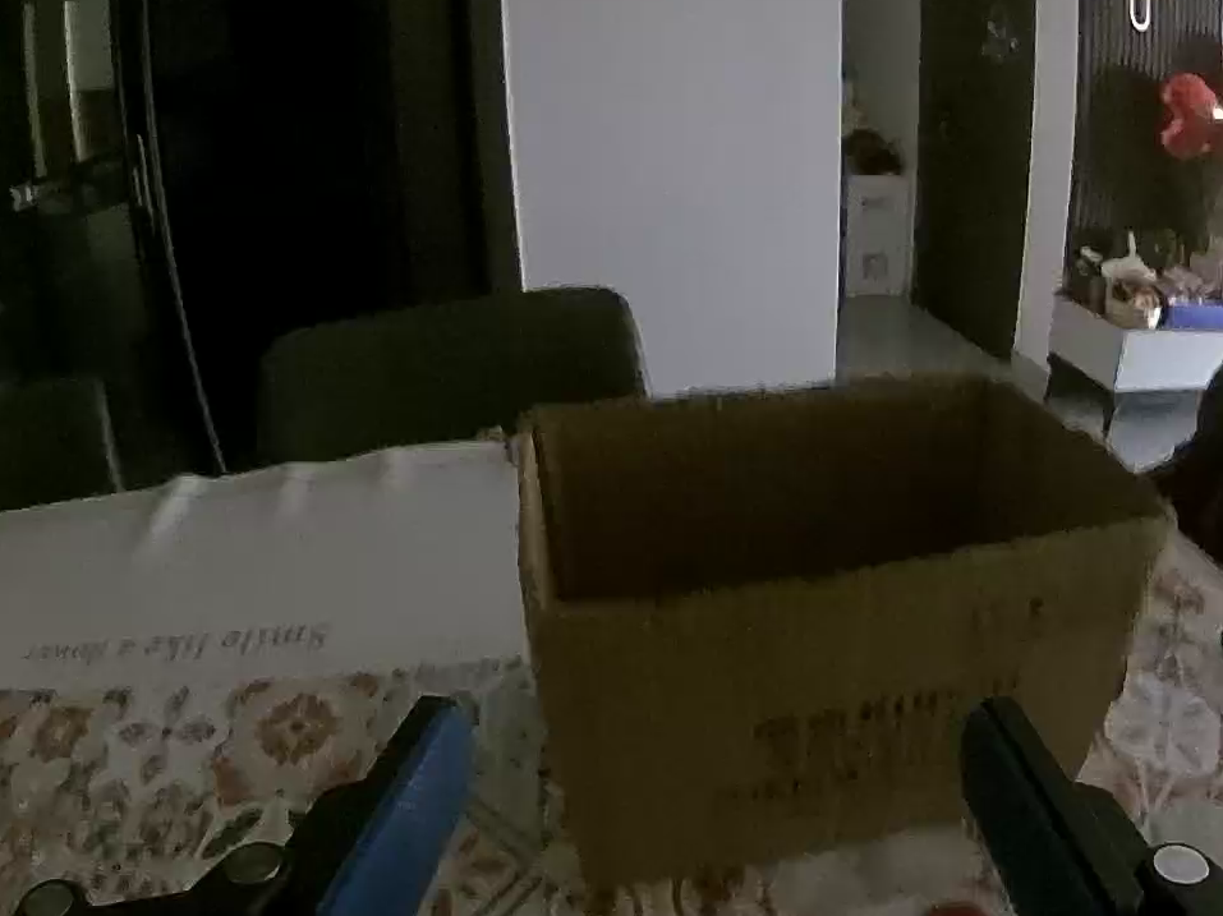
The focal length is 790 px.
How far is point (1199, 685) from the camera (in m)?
0.377
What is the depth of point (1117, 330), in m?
2.071
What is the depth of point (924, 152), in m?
3.192
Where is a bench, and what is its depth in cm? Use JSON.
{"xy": [125, 783], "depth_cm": 31.9}
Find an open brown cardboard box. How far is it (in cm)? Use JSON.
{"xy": [828, 604], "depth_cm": 23.2}
